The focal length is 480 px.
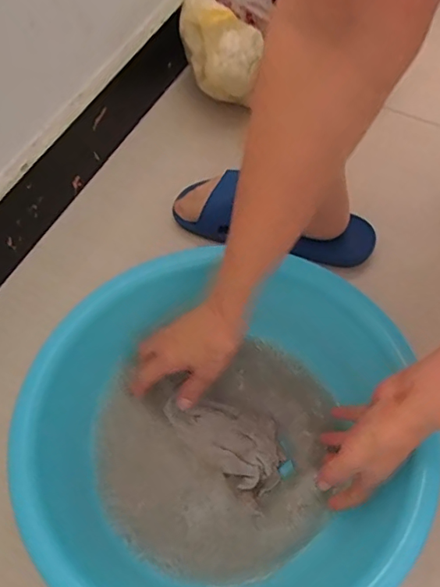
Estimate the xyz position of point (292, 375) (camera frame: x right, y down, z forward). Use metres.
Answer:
(0.079, 0.091, 0.508)

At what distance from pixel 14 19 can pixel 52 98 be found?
0.328 ft

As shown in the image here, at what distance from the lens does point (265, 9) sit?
412mm

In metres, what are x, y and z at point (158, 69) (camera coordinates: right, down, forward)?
(-0.090, -0.326, 0.758)

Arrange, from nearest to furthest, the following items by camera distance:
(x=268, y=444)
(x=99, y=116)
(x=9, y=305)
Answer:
(x=268, y=444) < (x=9, y=305) < (x=99, y=116)

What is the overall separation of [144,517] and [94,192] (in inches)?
17.27

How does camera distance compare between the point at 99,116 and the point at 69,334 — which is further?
the point at 99,116

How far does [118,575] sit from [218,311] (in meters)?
0.240

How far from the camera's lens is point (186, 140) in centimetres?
74.1

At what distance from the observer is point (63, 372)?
431mm

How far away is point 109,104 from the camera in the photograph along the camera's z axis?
0.678 meters

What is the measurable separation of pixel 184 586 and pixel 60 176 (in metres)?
0.500

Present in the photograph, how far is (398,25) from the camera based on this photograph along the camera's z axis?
0.905 ft

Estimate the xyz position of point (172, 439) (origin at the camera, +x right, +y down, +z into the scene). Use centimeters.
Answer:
(-4.9, 15.0, 47.2)

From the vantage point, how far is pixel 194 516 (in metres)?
0.426

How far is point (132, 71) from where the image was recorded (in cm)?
70.2

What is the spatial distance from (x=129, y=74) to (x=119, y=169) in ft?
0.409

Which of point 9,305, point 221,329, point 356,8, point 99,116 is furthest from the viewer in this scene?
point 99,116

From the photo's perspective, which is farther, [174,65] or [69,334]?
[174,65]

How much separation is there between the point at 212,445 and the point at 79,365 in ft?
0.502

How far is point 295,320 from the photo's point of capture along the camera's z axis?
51.1cm

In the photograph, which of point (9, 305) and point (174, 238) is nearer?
point (9, 305)

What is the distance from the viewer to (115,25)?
0.669 metres
